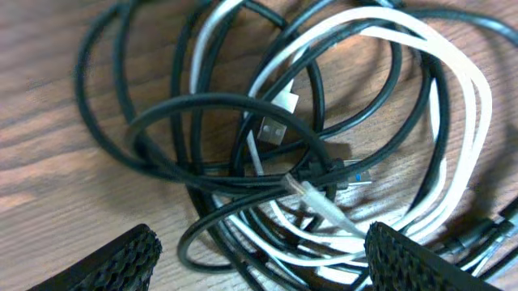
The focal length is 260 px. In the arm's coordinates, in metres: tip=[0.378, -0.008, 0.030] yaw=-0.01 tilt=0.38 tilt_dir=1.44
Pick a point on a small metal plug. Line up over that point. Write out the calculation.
Small metal plug: pixel (275, 130)
Going straight down, the gripper lands at: (256, 209)
Gap right in the image ≈ 0.010 m
Gap up in the image ≈ 0.038 m
Image right, in the arm's axes = (cos(yaw), sin(yaw)) = (cos(-0.01), sin(-0.01)) = (1.000, -0.010)
Image up, in the arm's axes = (-sin(yaw), cos(yaw)) = (0.010, 1.000)
Move = gap right × image right + gap up × image up = 0.010 × (1.000, -0.010) + 0.038 × (0.010, 1.000) = (0.010, 0.038) m
Target = tip + move = (0.378, -0.008) + (0.010, 0.038) = (0.388, 0.030) m
Length of the move = √(0.010² + 0.038²) = 0.039 m
Lined up to begin with (within 0.02 m)? 0.039 ≥ 0.02, so no
